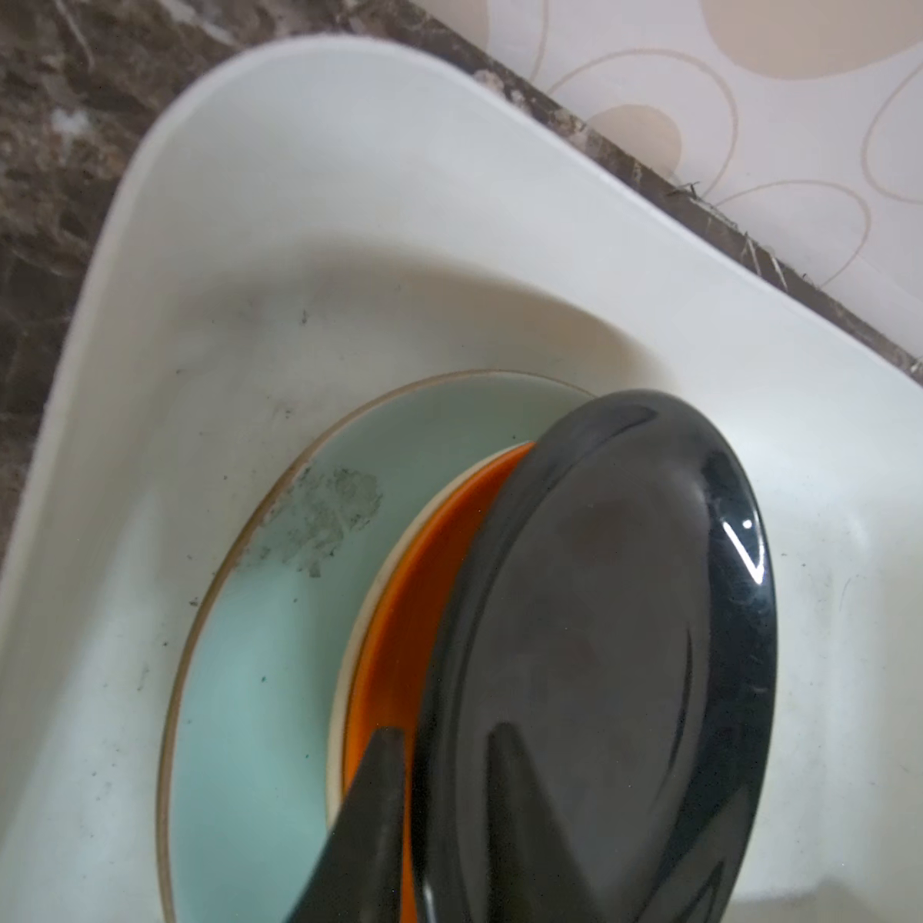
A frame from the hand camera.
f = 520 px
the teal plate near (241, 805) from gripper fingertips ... 68 millimeters
